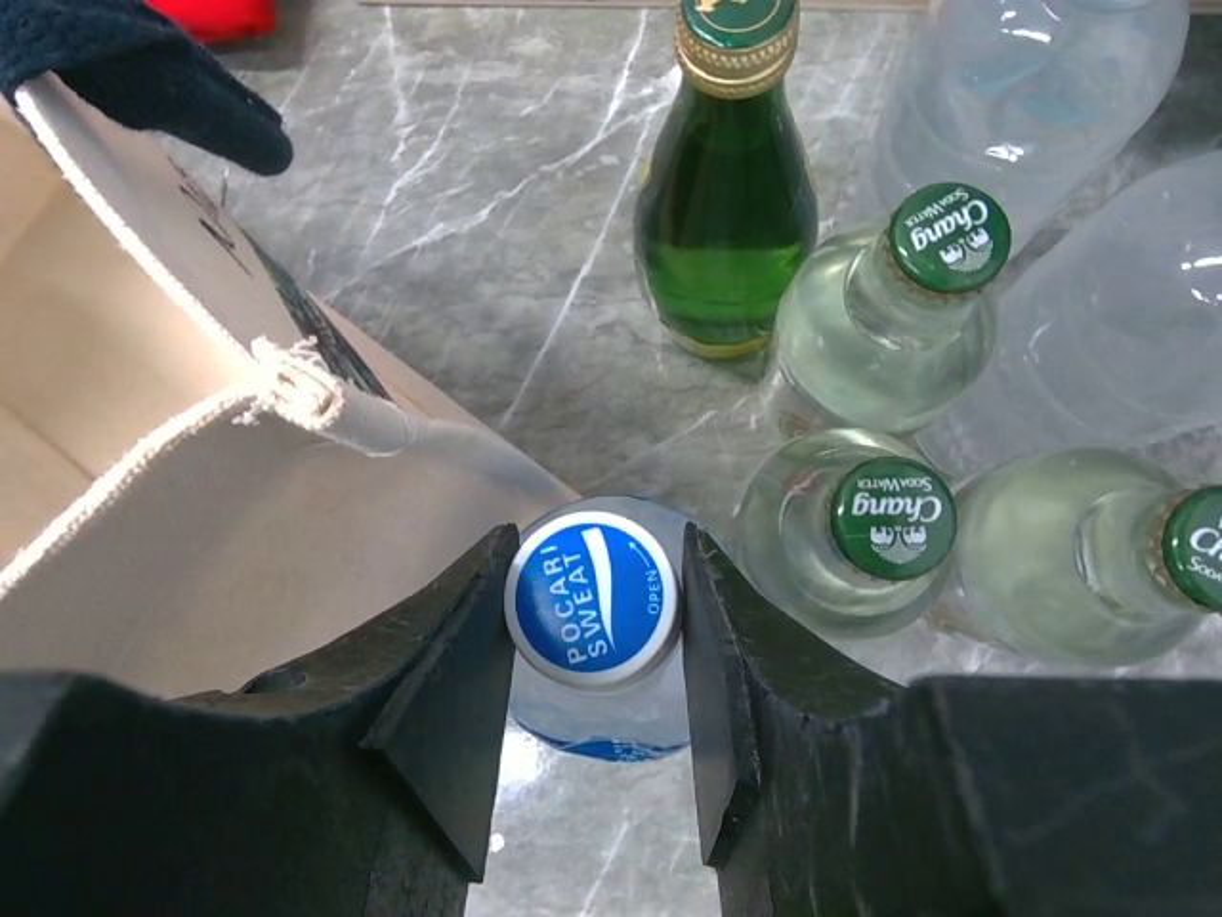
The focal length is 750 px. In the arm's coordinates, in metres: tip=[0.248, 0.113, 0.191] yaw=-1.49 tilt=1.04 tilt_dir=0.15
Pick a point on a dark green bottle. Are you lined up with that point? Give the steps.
Dark green bottle: at (728, 209)
Where the gripper would land, going straight down: (598, 547)
Gap right in the picture ≈ 0.028 m
Gap up in the picture ≈ 0.102 m
Picture right, in the arm's axes = (cos(yaw), sin(yaw)) = (cos(-1.49), sin(-1.49)) = (0.081, -0.997)
Picture up, in the arm's axes = (-sin(yaw), cos(yaw)) = (0.997, 0.081)
Move = gap right × picture right + gap up × picture up = 0.028 × (0.081, -0.997) + 0.102 × (0.997, 0.081) = (0.104, -0.020) m
Target = tip + move = (0.248, 0.113) + (0.104, -0.020) = (0.352, 0.093) m
Length of the move = √(0.104² + (-0.020)²) = 0.106 m
Lined up (within 0.02 m)? 0.106 ≥ 0.02, so no
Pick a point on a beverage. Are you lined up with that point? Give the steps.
Beverage: at (884, 319)
Where the gripper would land, going straight down: (598, 547)
Gap right in the picture ≈ 0.067 m
Gap up in the picture ≈ 0.059 m
Picture right, in the arm's axes = (cos(yaw), sin(yaw)) = (cos(-1.49), sin(-1.49)) = (0.081, -0.997)
Picture up, in the arm's axes = (-sin(yaw), cos(yaw)) = (0.997, 0.081)
Move = gap right × picture right + gap up × picture up = 0.067 × (0.081, -0.997) + 0.059 × (0.997, 0.081) = (0.064, -0.062) m
Target = tip + move = (0.248, 0.113) + (0.064, -0.062) = (0.312, 0.051) m
Length of the move = √(0.064² + (-0.062)²) = 0.089 m
Lined up (within 0.02 m)? 0.089 ≥ 0.02, so no
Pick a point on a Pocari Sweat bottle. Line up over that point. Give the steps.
Pocari Sweat bottle: at (592, 587)
Where the gripper would land, going straight down: (598, 547)
Gap right in the picture ≈ 0.003 m
Gap up in the picture ≈ -0.007 m
Picture right, in the arm's axes = (cos(yaw), sin(yaw)) = (cos(-1.49), sin(-1.49)) = (0.081, -0.997)
Picture up, in the arm's axes = (-sin(yaw), cos(yaw)) = (0.997, 0.081)
Move = gap right × picture right + gap up × picture up = 0.003 × (0.081, -0.997) + (-0.007) × (0.997, 0.081) = (-0.007, -0.004) m
Target = tip + move = (0.248, 0.113) + (-0.007, -0.004) = (0.241, 0.109) m
Length of the move = √((-0.007)² + (-0.004)²) = 0.008 m
Lined up to begin with (within 0.02 m)? 0.008 < 0.02, so yes
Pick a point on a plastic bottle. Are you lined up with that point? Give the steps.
Plastic bottle: at (1016, 96)
Where the gripper would land, going straight down: (598, 547)
Gap right in the picture ≈ 0.097 m
Gap up in the picture ≈ 0.109 m
Picture right, in the arm's axes = (cos(yaw), sin(yaw)) = (cos(-1.49), sin(-1.49)) = (0.081, -0.997)
Picture up, in the arm's axes = (-sin(yaw), cos(yaw)) = (0.997, 0.081)
Move = gap right × picture right + gap up × picture up = 0.097 × (0.081, -0.997) + 0.109 × (0.997, 0.081) = (0.117, -0.088) m
Target = tip + move = (0.248, 0.113) + (0.117, -0.088) = (0.365, 0.025) m
Length of the move = √(0.117² + (-0.088)²) = 0.146 m
Lined up (within 0.02 m)? 0.146 ≥ 0.02, so no
